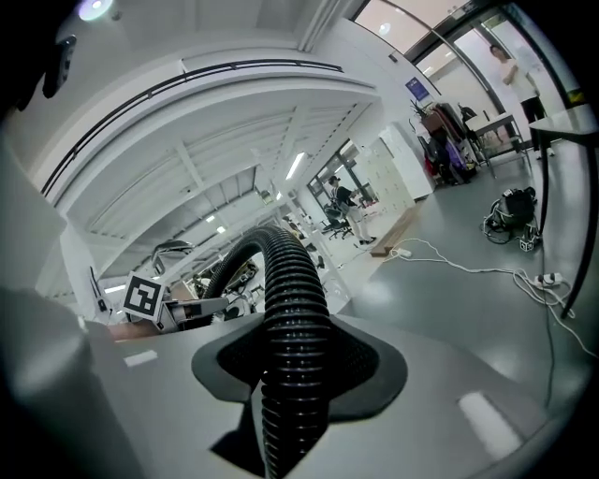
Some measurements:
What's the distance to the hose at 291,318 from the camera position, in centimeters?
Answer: 8.3cm
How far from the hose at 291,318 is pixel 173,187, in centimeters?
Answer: 294.8cm
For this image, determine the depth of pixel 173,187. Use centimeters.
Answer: 184.3cm
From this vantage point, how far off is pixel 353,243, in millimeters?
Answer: 3551mm
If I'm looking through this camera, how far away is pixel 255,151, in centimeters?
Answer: 115.5cm
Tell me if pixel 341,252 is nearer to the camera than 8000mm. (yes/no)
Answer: yes
